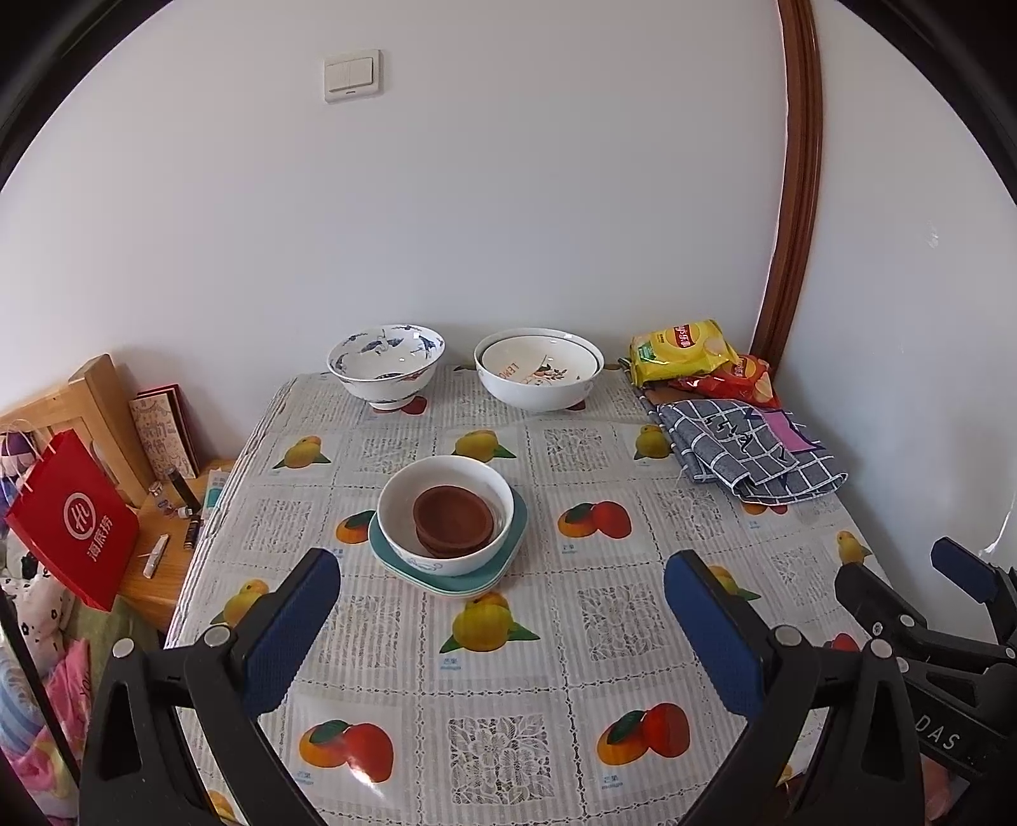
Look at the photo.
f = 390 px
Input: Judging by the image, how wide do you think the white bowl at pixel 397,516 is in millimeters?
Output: 123
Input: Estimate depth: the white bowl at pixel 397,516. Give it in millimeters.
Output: 351
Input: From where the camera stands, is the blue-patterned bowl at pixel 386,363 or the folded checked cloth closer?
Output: folded checked cloth
